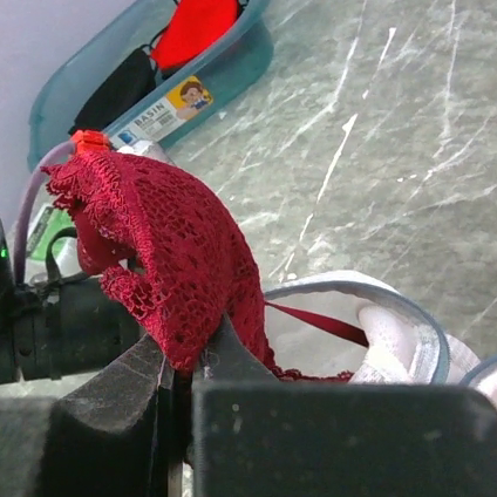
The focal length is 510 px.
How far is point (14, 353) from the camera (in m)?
0.268
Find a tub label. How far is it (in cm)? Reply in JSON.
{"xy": [185, 99], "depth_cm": 58.0}
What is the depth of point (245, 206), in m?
0.512
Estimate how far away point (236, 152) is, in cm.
56.4
